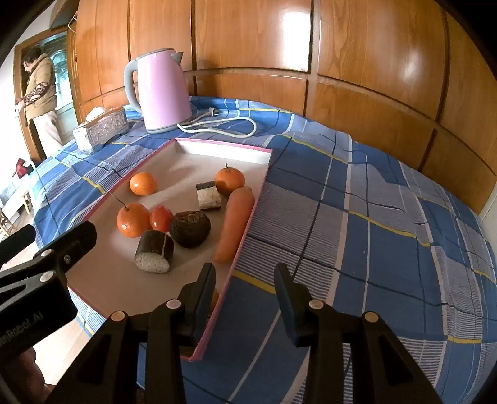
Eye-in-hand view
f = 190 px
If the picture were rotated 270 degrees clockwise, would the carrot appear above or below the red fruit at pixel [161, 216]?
above

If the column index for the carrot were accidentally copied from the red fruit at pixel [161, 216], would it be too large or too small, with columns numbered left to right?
too small

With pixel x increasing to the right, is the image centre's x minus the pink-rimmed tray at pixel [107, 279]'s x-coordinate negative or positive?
positive

